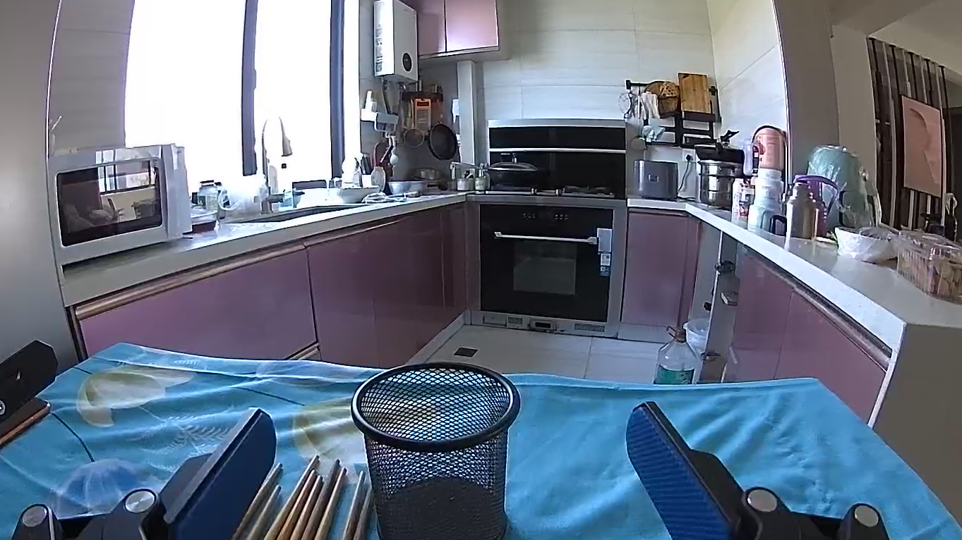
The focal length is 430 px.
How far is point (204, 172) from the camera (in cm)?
155.8
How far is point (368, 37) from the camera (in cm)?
231.5
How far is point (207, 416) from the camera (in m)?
0.36
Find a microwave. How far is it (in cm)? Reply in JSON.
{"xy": [114, 199], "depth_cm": 77.6}
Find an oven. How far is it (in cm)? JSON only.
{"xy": [550, 256], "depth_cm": 236.9}
